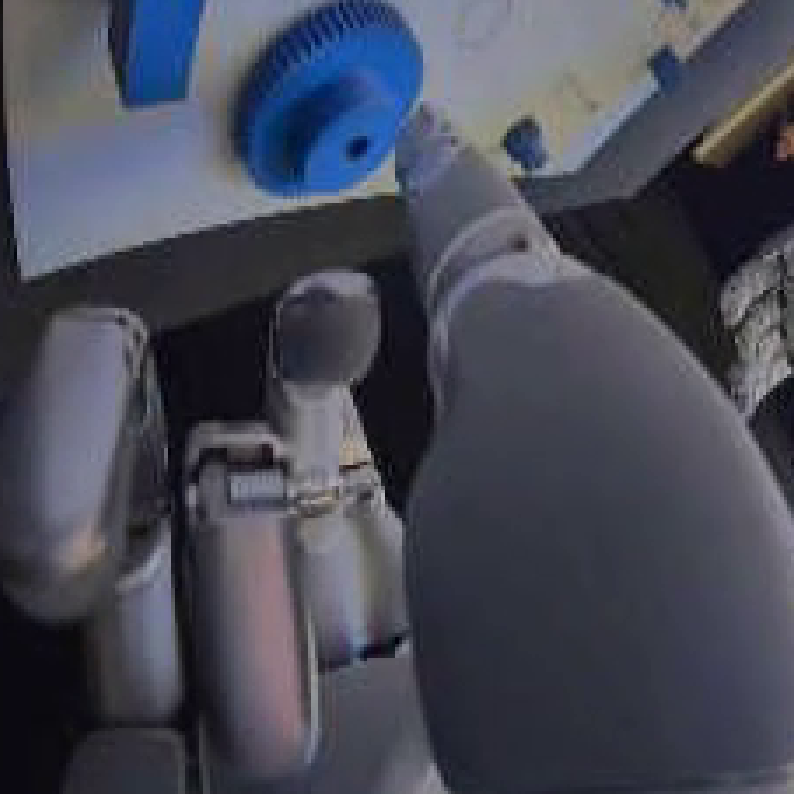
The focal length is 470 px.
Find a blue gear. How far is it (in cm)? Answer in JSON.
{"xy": [327, 99], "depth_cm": 11.7}
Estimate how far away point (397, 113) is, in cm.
13.4
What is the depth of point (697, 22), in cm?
25.3
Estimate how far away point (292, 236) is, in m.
0.215
